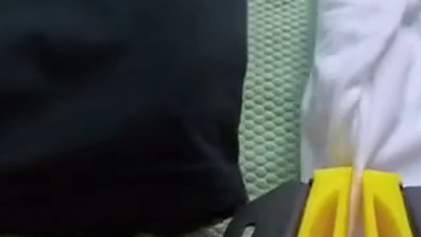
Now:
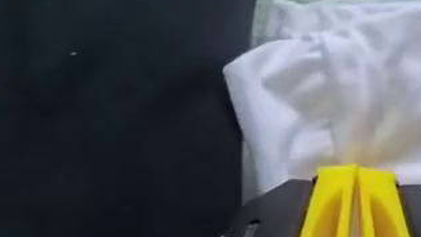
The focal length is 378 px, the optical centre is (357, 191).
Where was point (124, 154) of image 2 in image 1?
out of view
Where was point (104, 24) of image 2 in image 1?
out of view
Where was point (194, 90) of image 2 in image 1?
out of view
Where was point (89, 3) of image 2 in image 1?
out of view
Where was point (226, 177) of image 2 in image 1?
out of view
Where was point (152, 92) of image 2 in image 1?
out of view
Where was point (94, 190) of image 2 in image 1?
out of view
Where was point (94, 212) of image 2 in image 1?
out of view
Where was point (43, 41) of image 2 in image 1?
out of view
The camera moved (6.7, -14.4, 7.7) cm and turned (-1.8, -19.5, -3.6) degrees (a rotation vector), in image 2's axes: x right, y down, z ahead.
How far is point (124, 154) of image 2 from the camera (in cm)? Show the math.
In image 1: out of view, so can't triangulate
Depth ≈ 15.6 cm
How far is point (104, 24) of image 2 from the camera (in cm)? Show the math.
In image 1: out of view, so can't triangulate
Depth ≈ 18.2 cm
